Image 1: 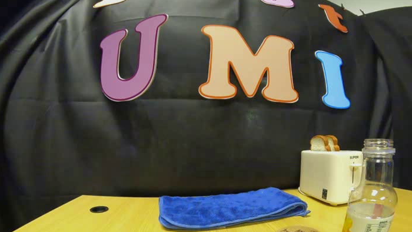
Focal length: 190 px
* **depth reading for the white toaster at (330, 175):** 37 centimeters
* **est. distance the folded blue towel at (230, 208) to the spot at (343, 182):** 29 centimeters
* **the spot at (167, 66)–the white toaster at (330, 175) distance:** 59 centimeters
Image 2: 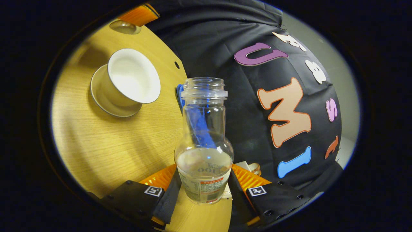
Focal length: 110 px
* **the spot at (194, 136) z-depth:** 9 centimeters
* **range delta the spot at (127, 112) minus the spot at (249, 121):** -39 centimeters
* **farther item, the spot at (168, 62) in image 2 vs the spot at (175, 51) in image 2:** The spot at (175, 51) in image 2
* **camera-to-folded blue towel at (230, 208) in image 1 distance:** 33 centimeters
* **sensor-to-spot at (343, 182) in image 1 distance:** 34 centimeters
